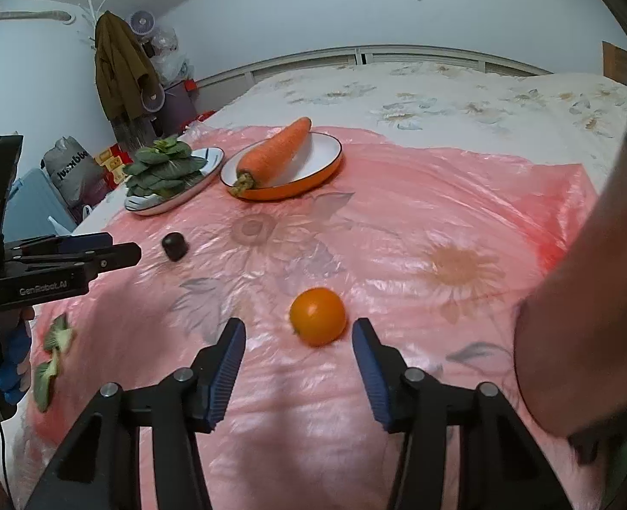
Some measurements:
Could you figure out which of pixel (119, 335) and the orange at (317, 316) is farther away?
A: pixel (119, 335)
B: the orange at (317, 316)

A: pixel (119, 335)

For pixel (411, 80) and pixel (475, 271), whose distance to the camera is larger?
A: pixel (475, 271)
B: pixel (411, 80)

B: pixel (411, 80)

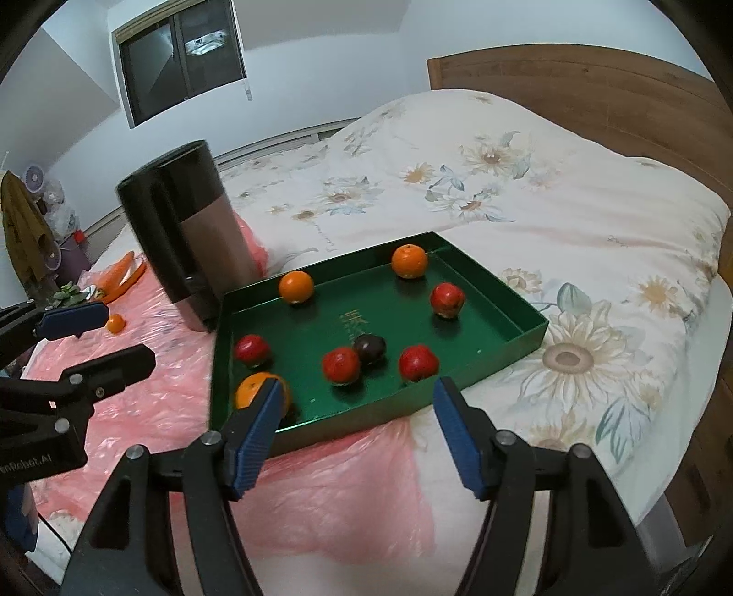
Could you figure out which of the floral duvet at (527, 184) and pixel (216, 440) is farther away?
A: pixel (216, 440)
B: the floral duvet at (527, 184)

B: the floral duvet at (527, 184)

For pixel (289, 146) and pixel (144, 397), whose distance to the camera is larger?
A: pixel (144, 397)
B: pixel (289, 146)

B: pixel (289, 146)

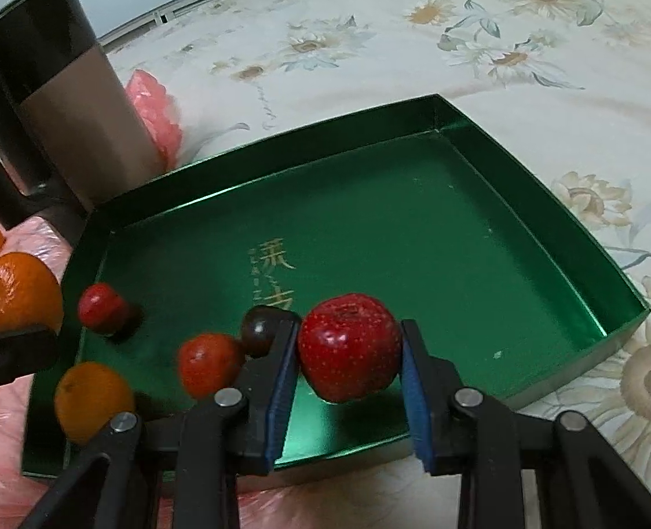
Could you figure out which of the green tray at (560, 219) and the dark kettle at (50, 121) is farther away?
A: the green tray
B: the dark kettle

B: the dark kettle

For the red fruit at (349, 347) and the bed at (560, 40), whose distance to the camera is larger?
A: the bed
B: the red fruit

A: the bed

